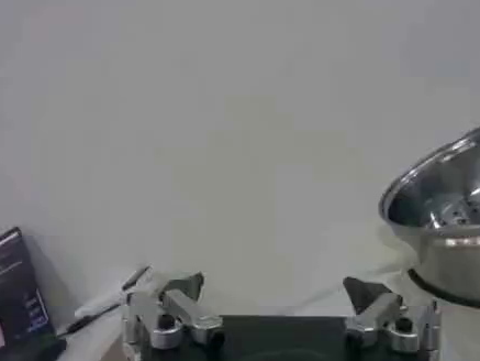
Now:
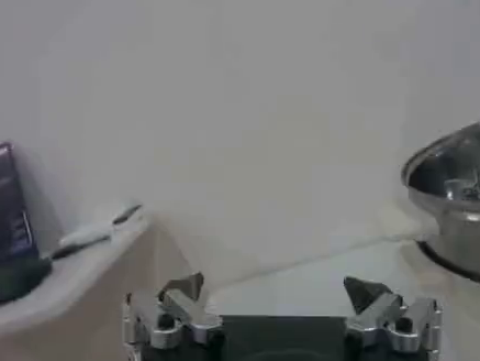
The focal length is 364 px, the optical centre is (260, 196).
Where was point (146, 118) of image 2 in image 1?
[142, 183]
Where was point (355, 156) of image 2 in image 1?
[346, 189]
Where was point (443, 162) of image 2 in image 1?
[418, 188]
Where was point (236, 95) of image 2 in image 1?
[222, 149]
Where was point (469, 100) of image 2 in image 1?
[445, 118]
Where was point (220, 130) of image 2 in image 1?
[212, 184]
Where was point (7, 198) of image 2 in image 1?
[20, 280]
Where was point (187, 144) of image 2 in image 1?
[183, 202]
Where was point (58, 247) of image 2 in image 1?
[73, 319]
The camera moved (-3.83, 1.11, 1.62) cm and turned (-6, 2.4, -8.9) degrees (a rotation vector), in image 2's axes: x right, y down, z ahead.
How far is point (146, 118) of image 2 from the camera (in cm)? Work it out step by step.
In image 1: (142, 183)
Lens distortion: small
With the camera's turn undone = (142, 183) rotated by (6, -2.4, 8.9) degrees = (130, 124)
Disparity in x = 130 - 146 = -16 px
Pixels from centre = 130 - 260 = -130 px
Depth = (focal length * move right - pixels from centre * move ahead) / disparity = (364 * (-3.83) - (-130) * 1.62) / (-16) = (-1394.12 - (-210.6)) / (-16) = -1183.52 / (-16) = 74.0 cm
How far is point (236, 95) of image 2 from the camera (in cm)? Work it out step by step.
In image 1: (222, 149)
Lens distortion: small
With the camera's turn undone = (222, 149) rotated by (6, -2.4, 8.9) degrees = (217, 103)
Disparity in x = 217 - 236 = -19 px
Pixels from centre = 217 - 260 = -43 px
Depth = (focal length * move right - pixels from centre * move ahead) / disparity = (364 * (-3.83) - (-43) * 1.62) / (-19) = (-1394.12 - (-69.66)) / (-19) = -1324.46 / (-19) = 69.7 cm
